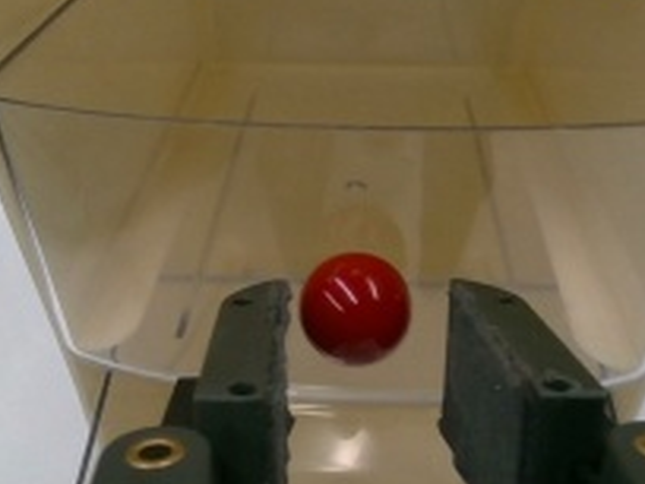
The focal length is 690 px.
Where in the image do you see the small red round knob, and how far from the camera (in centimeters)? It may not be in the frame, in which case answer 'skip'. -> 358,308, 10.4 centimetres
